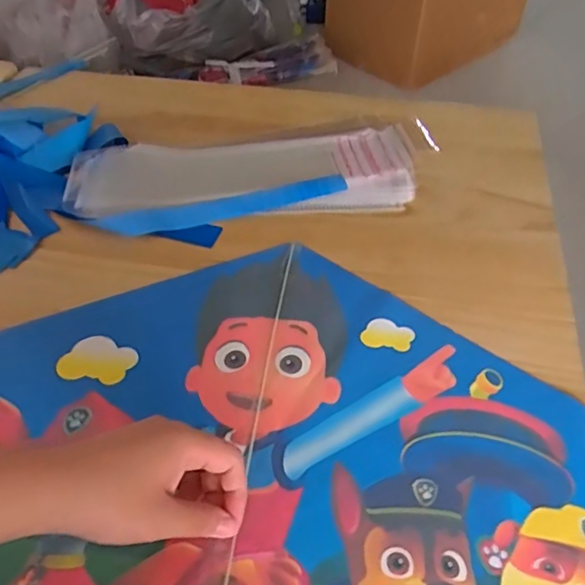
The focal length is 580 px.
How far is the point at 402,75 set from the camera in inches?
72.41

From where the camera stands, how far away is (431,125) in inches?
30.66

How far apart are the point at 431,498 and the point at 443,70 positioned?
171.9 cm

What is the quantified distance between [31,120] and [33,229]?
18.6 cm

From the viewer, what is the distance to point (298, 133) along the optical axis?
753 millimetres

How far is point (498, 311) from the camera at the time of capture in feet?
1.837

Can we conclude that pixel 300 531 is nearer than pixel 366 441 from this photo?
Yes

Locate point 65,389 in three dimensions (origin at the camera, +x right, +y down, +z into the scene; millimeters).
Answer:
(-198, 85, 503)

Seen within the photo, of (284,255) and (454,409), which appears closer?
(454,409)

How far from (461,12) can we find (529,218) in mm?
1313

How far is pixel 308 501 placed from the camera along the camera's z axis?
1.425 ft

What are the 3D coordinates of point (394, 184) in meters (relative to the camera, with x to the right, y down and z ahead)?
(0.120, -0.127, 0.679)

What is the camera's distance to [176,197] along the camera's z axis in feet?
2.137

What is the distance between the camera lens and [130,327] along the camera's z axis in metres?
0.546

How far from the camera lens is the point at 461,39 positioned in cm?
180.5

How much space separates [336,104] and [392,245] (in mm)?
268

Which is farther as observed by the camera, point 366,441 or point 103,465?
point 366,441

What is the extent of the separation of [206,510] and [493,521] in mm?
208

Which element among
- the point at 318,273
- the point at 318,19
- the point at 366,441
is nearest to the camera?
the point at 366,441

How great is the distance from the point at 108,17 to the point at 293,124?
46.56 inches

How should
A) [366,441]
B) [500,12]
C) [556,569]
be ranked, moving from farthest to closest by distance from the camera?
[500,12]
[366,441]
[556,569]

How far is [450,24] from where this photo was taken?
5.650 ft

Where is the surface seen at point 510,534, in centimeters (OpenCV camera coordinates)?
(15.6, 17.3, 41.9)
